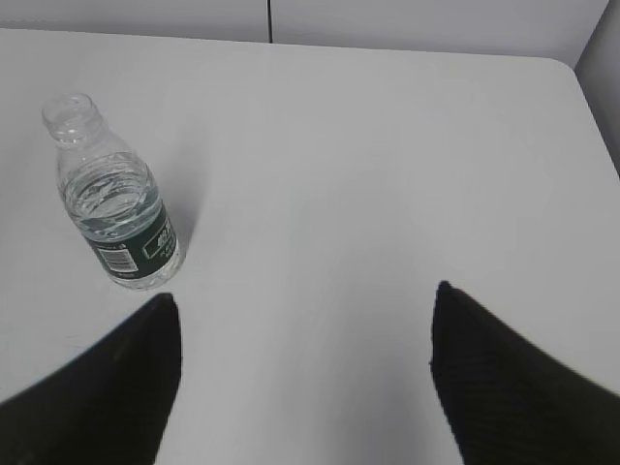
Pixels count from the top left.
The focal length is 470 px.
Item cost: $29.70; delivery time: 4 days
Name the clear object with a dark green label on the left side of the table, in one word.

Bottle

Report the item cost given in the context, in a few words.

$29.70

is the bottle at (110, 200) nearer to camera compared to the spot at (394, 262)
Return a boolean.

True

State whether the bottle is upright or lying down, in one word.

Upright

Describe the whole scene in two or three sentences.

A small clear plastic bottle with a dark green label stands on the left side of a plain white or light grey surface. The rest of the surface is empty. Two dark gripper fingers reach in from the bottom corners of the view.

